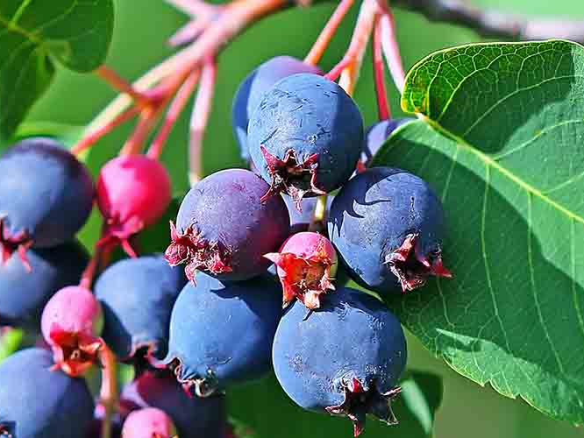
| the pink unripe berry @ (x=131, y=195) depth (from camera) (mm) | 165 |
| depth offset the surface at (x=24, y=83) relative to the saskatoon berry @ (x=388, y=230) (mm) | 46 |
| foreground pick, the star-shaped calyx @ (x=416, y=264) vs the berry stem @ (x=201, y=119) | star-shaped calyx |
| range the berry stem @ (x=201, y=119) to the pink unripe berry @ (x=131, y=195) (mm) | 17 |
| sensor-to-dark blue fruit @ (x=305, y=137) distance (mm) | 136 |
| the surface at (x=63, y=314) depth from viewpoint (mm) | 156 |
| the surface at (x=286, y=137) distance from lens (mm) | 136 |
